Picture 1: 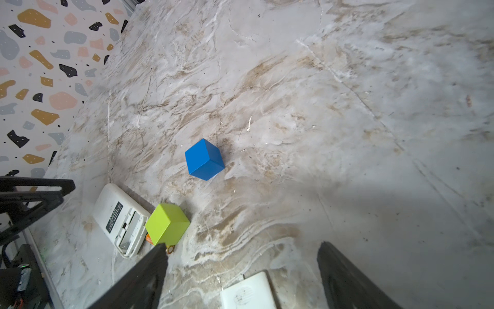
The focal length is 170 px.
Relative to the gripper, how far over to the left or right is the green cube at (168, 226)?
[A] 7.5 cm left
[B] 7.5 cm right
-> A
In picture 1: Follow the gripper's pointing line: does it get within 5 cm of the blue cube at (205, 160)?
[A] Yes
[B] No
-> A
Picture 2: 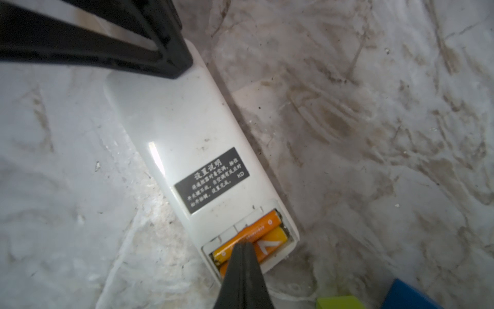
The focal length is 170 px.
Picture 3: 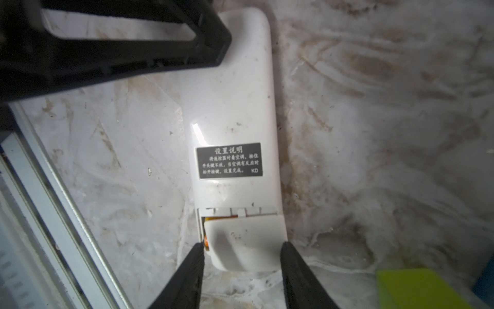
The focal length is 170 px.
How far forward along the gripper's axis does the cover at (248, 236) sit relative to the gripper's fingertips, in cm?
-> 0.8 cm
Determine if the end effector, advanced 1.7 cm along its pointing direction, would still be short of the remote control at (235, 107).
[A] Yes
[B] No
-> A
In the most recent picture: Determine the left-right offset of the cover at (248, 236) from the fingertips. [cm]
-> 0.4 cm right
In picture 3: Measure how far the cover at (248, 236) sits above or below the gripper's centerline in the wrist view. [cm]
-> 0.2 cm up
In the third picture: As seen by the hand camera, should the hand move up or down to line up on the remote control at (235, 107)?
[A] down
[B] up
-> B
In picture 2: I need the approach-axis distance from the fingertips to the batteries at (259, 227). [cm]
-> 0.7 cm
